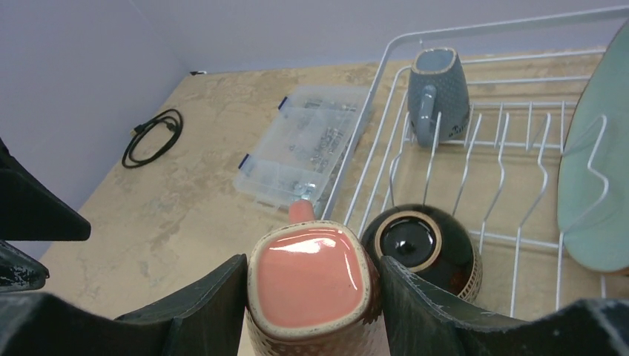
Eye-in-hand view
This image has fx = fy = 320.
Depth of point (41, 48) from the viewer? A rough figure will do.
about 23 inches
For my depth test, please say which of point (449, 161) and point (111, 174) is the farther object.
point (111, 174)
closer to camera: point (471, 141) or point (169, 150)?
point (471, 141)
